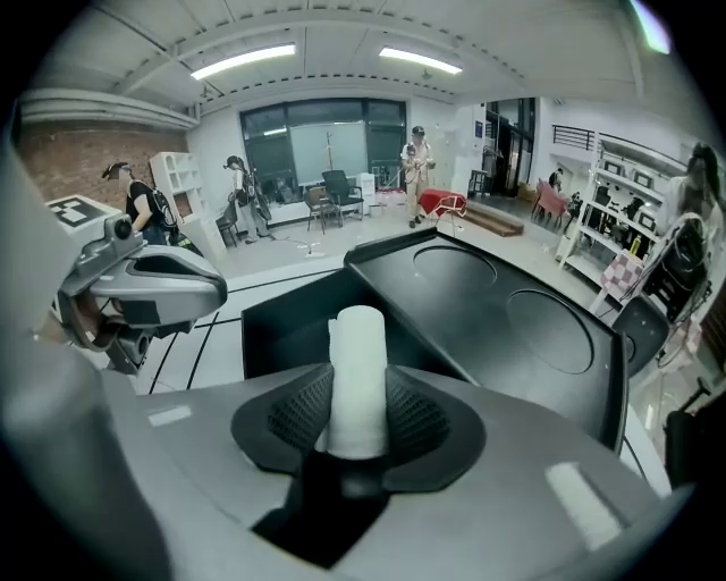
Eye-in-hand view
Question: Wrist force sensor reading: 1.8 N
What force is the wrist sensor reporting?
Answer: The wrist force sensor is reporting 1.8 N.

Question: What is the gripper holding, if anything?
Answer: A white cylindrical object

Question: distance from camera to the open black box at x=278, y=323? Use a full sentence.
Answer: The z-distance from the camera to the open black box at x=278, y=323 is 15.9 cm.

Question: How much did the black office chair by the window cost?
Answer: A photo can't show what the chair cost, so I can't tell.

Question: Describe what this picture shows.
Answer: A fisheye view from a gripper holding a white cylinder over a table with black trays, in a bright room with several people, chairs and shelves in the background.

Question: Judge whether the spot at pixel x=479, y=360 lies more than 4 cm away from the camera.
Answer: yep

